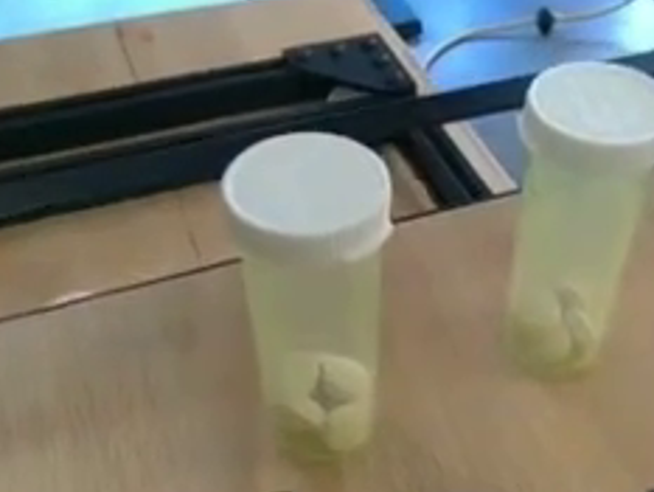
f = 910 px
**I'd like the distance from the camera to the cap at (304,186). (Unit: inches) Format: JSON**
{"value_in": 6}

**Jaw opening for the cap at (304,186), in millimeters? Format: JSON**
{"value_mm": 26}

